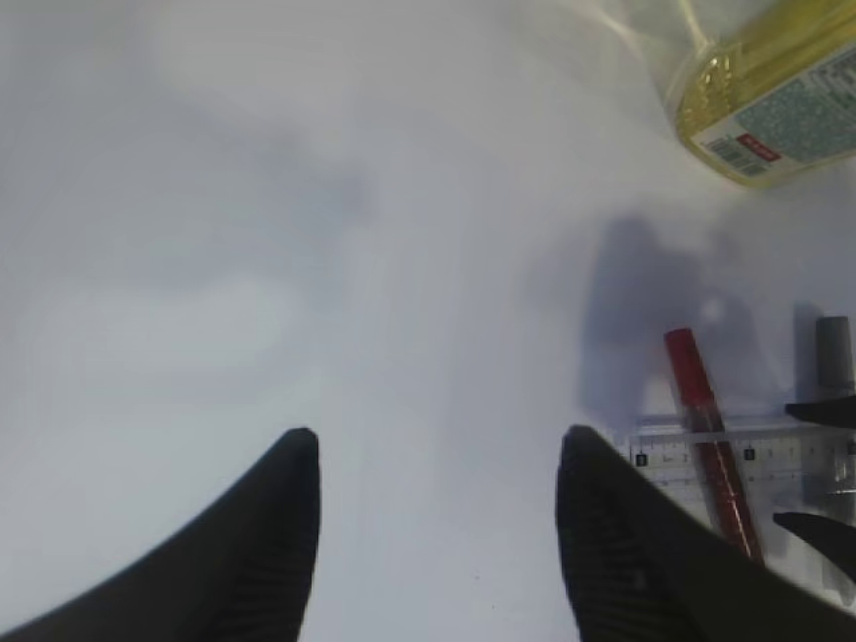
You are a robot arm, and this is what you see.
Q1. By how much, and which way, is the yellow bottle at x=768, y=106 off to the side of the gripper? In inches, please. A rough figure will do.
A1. right by 5 inches

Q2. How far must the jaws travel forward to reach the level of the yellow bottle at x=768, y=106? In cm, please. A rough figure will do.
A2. 16 centimetres

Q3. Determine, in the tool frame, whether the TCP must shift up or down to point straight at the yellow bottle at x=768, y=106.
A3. up

